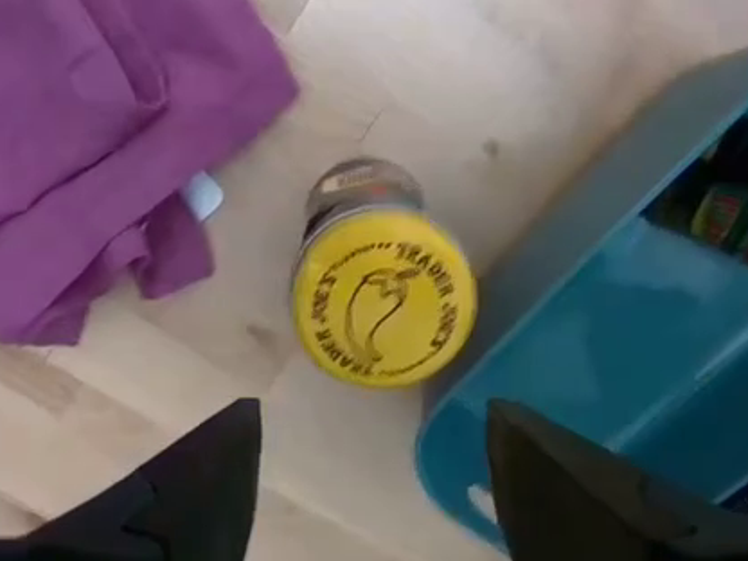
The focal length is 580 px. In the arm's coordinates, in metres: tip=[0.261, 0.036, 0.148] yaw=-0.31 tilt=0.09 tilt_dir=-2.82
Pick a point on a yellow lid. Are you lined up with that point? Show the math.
Yellow lid: pixel (382, 293)
Going straight down, the gripper lands at: (373, 319)
Offset right in the picture ≈ 0.002 m
Offset up in the picture ≈ 0.006 m
Picture right, in the arm's axes = (cos(yaw), sin(yaw)) = (cos(-0.31), sin(-0.31)) = (0.952, -0.305)
Picture up, in the arm's axes = (-sin(yaw), cos(yaw)) = (0.305, 0.952)
Move = offset right · picture right + offset up · picture up = 0.002 · (0.952, -0.305) + 0.006 · (0.305, 0.952) = (0.004, 0.005) m
Target = tip + move = (0.261, 0.036) + (0.004, 0.005) = (0.265, 0.041) m
Distance to move = √(0.004² + 0.005²) = 0.006 m
Lined up (within 0.02 m)? 0.006 < 0.02, so yes
